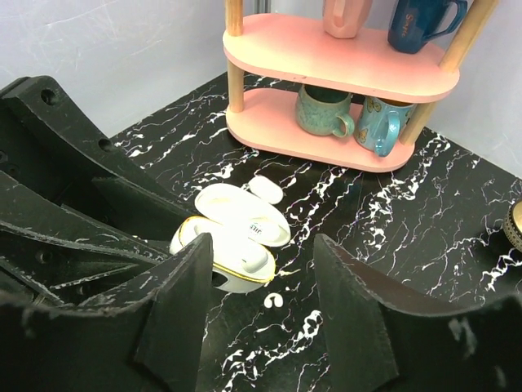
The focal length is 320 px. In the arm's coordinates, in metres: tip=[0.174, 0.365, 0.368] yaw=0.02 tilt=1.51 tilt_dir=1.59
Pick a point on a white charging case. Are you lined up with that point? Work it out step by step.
White charging case: pixel (241, 222)
Going straight down, the gripper lands at: (260, 251)
Gap right in the picture ≈ -0.010 m
Gap up in the picture ≈ 0.015 m
Picture right, in the arm's axes = (cos(yaw), sin(yaw)) = (cos(0.02), sin(0.02)) = (1.000, 0.020)
Picture up, in the arm's axes = (-sin(yaw), cos(yaw)) = (-0.020, 1.000)
Move = gap right * picture right + gap up * picture up = -0.010 * (1.000, 0.020) + 0.015 * (-0.020, 1.000) = (-0.010, 0.015) m
Goal = tip + move = (0.174, 0.365) + (-0.010, 0.015) = (0.164, 0.380) m
Length of the move = sqrt((-0.010)^2 + 0.015^2) = 0.018 m
Lined up (within 0.02 m)? 0.018 < 0.02, so yes
